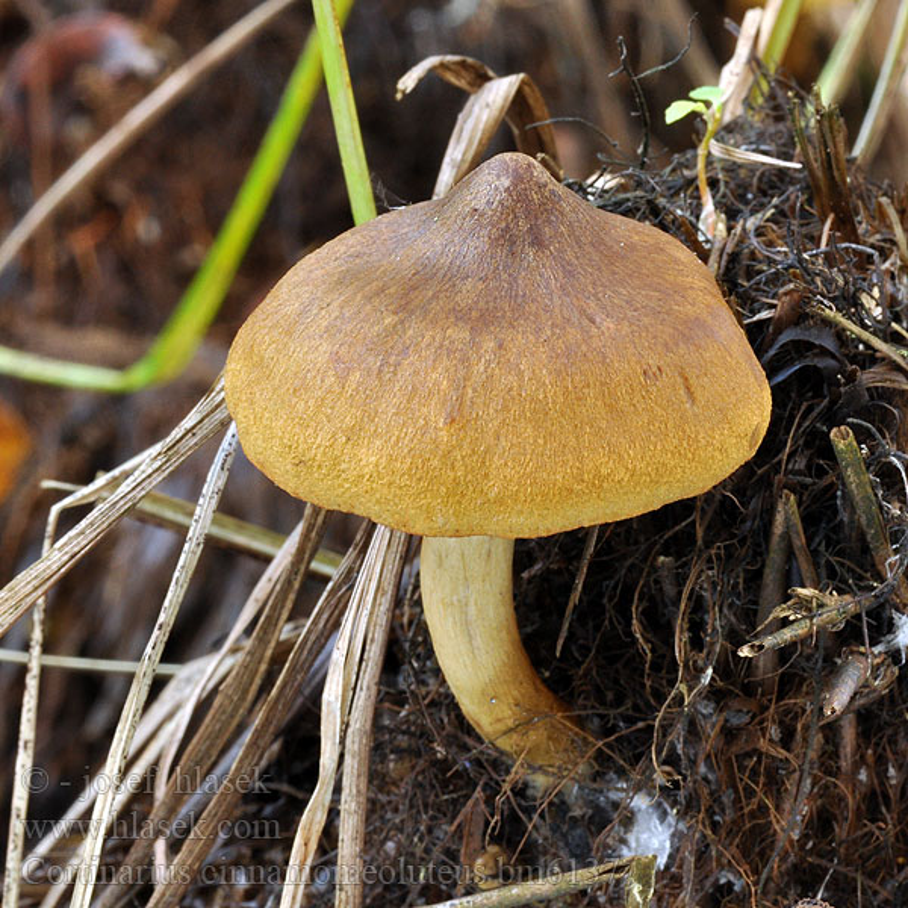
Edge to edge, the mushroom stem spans 0.007 metres.
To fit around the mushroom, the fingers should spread 0.043 metres.
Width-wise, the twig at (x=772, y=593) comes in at 0.002 metres.
